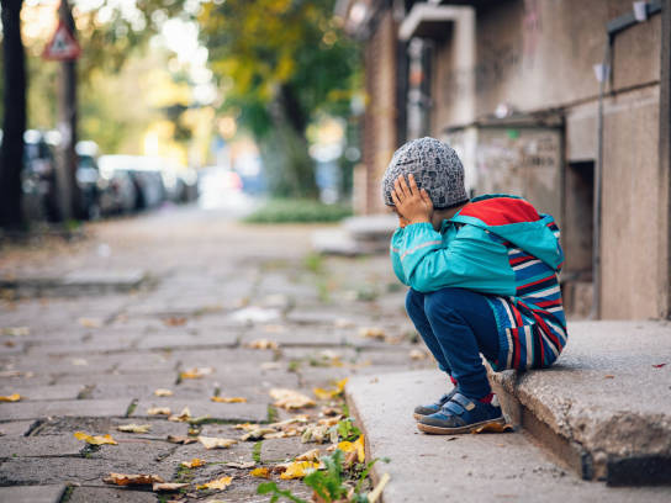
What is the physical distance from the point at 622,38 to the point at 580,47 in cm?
77

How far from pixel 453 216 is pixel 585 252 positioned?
3.31m

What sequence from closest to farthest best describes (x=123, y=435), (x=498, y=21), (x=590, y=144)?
(x=123, y=435)
(x=590, y=144)
(x=498, y=21)

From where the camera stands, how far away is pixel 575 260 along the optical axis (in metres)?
5.83

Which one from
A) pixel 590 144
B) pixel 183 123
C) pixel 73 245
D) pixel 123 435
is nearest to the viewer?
pixel 123 435

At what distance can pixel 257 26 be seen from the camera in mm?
14861

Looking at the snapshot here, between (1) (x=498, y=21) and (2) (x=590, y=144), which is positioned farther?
(1) (x=498, y=21)

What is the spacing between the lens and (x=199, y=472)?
3.05 meters

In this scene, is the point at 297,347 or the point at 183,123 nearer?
the point at 297,347

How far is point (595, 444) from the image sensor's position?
2330 mm

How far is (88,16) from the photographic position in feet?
51.9

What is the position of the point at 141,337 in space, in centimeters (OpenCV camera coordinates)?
(-143, 63, 586)

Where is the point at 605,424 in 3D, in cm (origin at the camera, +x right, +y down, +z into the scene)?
(79, 51, 231)

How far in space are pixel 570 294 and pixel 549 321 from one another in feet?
9.60

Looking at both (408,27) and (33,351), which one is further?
(408,27)

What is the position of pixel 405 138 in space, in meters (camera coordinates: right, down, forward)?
(1.26, -2.04, 14.32)

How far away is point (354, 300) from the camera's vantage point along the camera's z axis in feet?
25.0

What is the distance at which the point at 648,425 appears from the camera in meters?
2.29

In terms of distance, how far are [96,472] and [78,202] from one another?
51.6 feet

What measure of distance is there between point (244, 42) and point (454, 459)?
13729 millimetres

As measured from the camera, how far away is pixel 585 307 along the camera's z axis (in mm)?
5400

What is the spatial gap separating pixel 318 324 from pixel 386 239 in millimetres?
5376

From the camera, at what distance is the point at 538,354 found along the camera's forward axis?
2.84m
